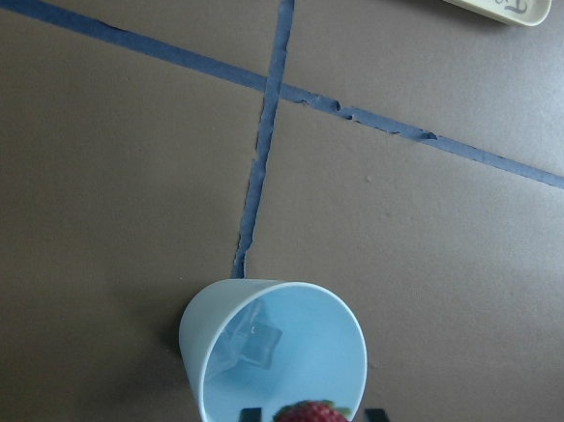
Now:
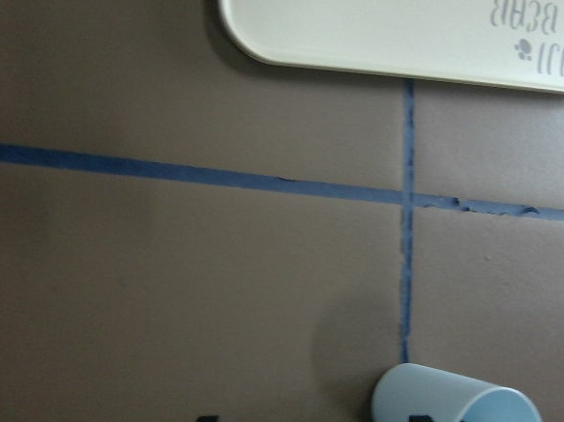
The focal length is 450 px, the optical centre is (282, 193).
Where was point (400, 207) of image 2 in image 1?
[262, 95]
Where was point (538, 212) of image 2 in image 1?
[439, 142]
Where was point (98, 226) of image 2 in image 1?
out of view
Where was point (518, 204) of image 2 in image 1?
[414, 126]
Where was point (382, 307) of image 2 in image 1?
[221, 208]
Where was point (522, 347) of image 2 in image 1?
[399, 291]
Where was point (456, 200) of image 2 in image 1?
[336, 103]
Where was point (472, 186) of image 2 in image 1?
[359, 93]
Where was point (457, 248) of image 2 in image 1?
[330, 160]
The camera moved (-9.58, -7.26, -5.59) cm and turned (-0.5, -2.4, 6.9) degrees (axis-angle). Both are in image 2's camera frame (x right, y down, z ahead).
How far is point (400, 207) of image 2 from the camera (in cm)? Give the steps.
In image 1: (262, 95)
Lens distortion: small
Corrected for the turn = (262, 95) rotated by (0.5, 2.4, -6.9) degrees = (269, 93)
Shift in x = 269 - 400 = -131 px
Pixels from centre = 269 - 282 = -13 px
Depth = (focal length * move right - pixels from centre * move ahead) / shift = (450 * (-9.58) - (-13) * (-5.59)) / (-131) = (-4311 - 72.67) / (-131) = -4383.67 / (-131) = 33.5 cm
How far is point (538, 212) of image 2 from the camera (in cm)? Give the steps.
In image 1: (439, 142)
Lens distortion: small
Corrected for the turn = (439, 142) rotated by (0.5, 2.4, -6.9) degrees = (453, 117)
Shift in y = 117 - 212 = -95 px
Pixels from centre = 117 - 193 = -76 px
Depth = (focal length * move down - pixels from centre * move ahead) / shift = (450 * (-7.26) - (-76) * (-5.59)) / (-95) = (-3267 - 424.84) / (-95) = -3691.84 / (-95) = 38.9 cm
